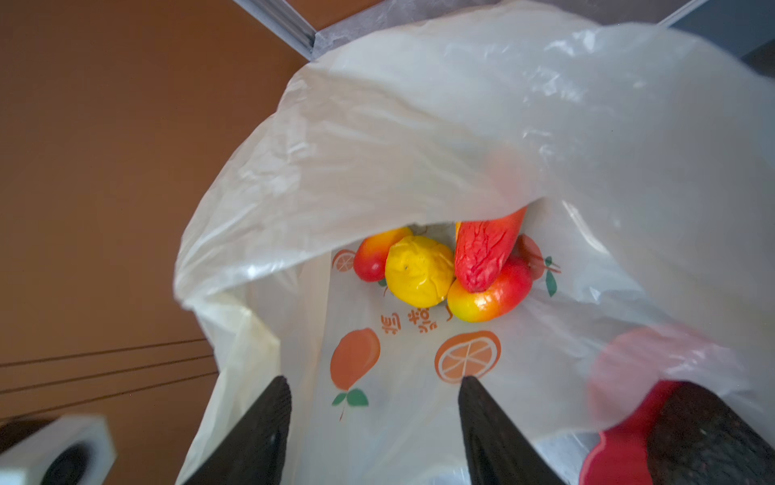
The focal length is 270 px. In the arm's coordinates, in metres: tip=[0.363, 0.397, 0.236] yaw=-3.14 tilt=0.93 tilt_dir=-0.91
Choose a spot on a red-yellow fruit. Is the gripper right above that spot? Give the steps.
Red-yellow fruit: at (488, 301)
Where the gripper would land: (507, 336)
Gap right in the picture ≈ -0.010 m
Gap up in the picture ≈ 0.027 m
Picture right, in the arm's axes = (cos(yaw), sin(yaw)) = (cos(-3.14), sin(-3.14)) = (-1.000, -0.002)
Picture up, in the arm's axes = (-sin(yaw), cos(yaw)) = (0.002, -1.000)
Move = gap right × picture right + gap up × picture up = -0.010 × (-1.000, -0.002) + 0.027 × (0.002, -1.000) = (0.010, -0.027) m
Goal = tip + move = (0.363, 0.397) + (0.010, -0.027) = (0.373, 0.370) m
Distance to move = √(0.010² + (-0.027)²) = 0.029 m
Lined up (within 0.02 m)? 0.029 ≥ 0.02, so no
